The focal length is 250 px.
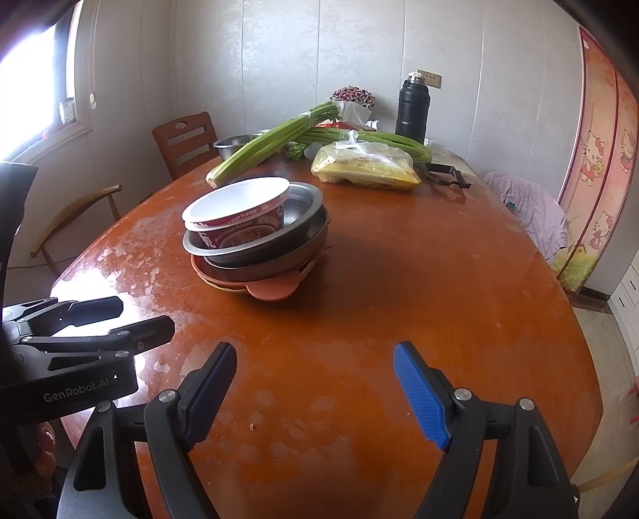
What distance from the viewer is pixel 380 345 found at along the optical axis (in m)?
0.199

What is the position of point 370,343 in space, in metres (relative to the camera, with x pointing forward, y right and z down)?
(0.201, 0.046, 0.055)

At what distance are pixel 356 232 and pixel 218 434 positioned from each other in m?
0.285

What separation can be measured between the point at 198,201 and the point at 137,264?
5.64 inches

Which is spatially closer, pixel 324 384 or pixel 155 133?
pixel 324 384

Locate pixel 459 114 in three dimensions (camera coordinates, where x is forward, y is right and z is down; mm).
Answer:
(838, 693, -801)

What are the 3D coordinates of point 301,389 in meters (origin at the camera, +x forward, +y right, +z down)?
(0.170, -0.012, 0.083)

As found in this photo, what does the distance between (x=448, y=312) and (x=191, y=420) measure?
9.47 inches

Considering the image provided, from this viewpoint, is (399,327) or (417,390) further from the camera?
(399,327)

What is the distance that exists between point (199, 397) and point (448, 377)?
0.188 m

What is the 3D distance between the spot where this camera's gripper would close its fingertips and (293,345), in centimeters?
7.5

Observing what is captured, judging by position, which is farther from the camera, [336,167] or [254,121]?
[254,121]

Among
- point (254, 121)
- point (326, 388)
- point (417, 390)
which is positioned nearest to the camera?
point (417, 390)

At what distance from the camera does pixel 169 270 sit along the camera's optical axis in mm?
264

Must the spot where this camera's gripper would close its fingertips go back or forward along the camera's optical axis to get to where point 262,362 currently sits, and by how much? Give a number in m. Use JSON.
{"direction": "forward", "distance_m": 0.056}

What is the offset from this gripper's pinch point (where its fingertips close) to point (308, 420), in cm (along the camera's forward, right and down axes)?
(2.2, -0.7, 6.3)

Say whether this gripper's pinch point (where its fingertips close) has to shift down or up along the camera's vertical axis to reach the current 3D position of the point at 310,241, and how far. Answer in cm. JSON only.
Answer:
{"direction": "up", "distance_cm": 6.9}

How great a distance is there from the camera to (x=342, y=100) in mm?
818

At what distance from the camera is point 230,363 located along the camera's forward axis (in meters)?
0.105

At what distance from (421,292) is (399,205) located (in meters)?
0.216

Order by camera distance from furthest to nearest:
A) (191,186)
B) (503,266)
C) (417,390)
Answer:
(191,186) → (503,266) → (417,390)

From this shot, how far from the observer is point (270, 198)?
0.618 ft

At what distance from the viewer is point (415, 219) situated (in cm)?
36.7

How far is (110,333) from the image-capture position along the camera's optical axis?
93 mm

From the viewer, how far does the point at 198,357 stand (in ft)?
0.605

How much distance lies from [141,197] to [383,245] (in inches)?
51.92

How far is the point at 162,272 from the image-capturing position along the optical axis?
261mm
